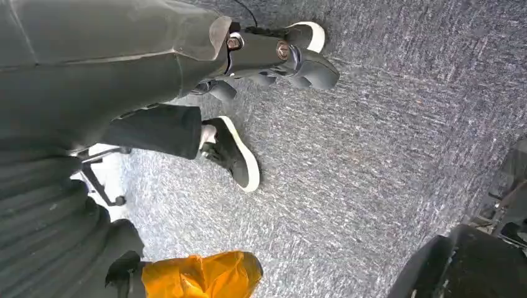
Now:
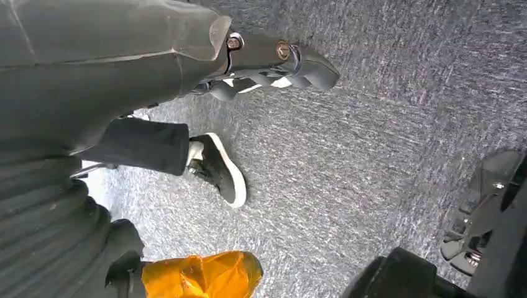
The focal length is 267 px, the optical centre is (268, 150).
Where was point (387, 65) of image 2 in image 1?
[412, 40]
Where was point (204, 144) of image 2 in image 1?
[216, 128]
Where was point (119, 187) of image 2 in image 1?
[132, 171]
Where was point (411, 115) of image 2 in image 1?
[437, 94]
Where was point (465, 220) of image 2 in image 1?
[496, 205]
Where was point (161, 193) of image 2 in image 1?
[173, 177]
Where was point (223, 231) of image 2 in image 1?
[236, 216]
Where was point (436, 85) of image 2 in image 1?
[467, 60]
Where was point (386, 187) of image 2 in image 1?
[407, 170]
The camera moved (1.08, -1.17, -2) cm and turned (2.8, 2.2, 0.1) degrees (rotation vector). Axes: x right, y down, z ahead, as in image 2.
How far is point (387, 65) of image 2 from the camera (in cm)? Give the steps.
Match in image 1: (412, 40)
Lens distortion: small
Corrected for the turn = (412, 40) rotated by (-2.8, -2.2, -0.1) degrees = (396, 57)
Parallax in x = 396 - 387 = 9 px, too small to triangulate
Depth by eye ~ 55.5 cm
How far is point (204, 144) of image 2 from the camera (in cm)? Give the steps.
Match in image 1: (216, 128)
Lens distortion: small
Corrected for the turn = (216, 128) rotated by (-2.8, -2.2, -0.1) degrees = (205, 141)
Parallax in y = 141 - 144 = -3 px, too small to triangulate
Depth by eye ~ 83.4 cm
